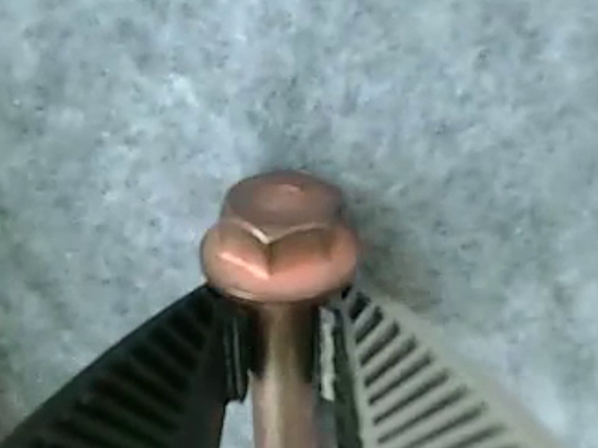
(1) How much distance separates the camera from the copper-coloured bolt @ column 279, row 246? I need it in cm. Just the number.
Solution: 10.4
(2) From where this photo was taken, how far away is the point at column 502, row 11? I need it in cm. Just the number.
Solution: 10.3
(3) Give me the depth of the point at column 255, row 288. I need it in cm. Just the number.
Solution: 10.6
